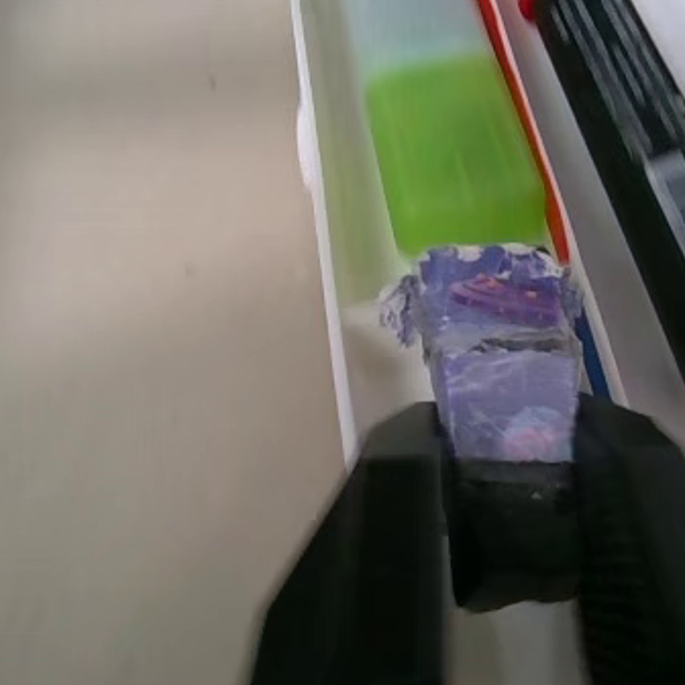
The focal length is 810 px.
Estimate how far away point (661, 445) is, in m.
0.08
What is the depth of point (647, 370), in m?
0.13
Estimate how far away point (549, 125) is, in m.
0.16
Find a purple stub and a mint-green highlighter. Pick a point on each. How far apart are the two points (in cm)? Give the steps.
Purple stub: pixel (494, 306), depth ≈ 10.4 cm
Mint-green highlighter: pixel (461, 182), depth ≈ 14.2 cm
Offset in the image plane ≈ 2.4 cm
Depth offset = 14.2 - 10.4 = 3.8 cm
Distance = √(offset in the image plane² + depth offset²) = √(2.4² + 3.8²) = 4.5 cm
